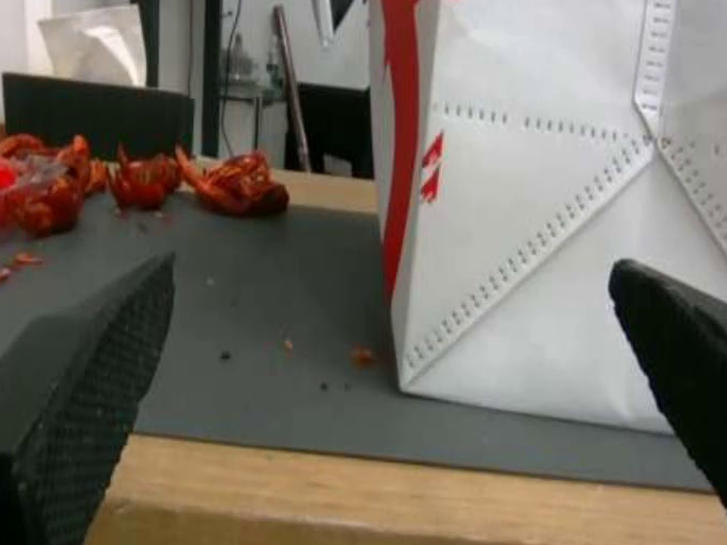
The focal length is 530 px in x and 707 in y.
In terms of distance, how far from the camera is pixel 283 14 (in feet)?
8.245

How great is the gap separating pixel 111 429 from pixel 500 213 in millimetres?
176

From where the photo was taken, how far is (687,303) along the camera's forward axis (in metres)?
0.097

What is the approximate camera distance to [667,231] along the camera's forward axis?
23.2cm

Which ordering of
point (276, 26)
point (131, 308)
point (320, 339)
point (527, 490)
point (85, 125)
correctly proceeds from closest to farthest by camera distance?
point (131, 308)
point (527, 490)
point (320, 339)
point (85, 125)
point (276, 26)

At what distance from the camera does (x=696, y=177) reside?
0.228m

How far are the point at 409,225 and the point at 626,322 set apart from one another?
132 millimetres

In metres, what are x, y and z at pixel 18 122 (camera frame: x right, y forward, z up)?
(-0.457, 0.669, 0.149)

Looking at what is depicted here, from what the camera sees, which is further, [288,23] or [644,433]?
[288,23]

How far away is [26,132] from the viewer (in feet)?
2.202

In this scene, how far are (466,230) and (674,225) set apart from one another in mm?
91

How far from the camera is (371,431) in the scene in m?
0.221

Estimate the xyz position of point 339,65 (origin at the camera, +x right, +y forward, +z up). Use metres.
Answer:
(-0.120, 2.585, 0.778)

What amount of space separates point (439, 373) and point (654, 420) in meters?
0.100

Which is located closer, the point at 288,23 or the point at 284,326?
the point at 284,326

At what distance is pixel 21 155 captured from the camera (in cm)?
49.2

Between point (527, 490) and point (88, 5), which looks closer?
point (527, 490)

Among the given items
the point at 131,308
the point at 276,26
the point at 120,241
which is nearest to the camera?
the point at 131,308

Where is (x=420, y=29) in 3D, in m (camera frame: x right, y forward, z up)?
(0.026, 0.231, 0.082)

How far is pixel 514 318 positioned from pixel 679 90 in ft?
0.328

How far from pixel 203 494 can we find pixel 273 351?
0.319ft

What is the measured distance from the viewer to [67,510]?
77 mm

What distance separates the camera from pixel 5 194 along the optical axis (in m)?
0.344
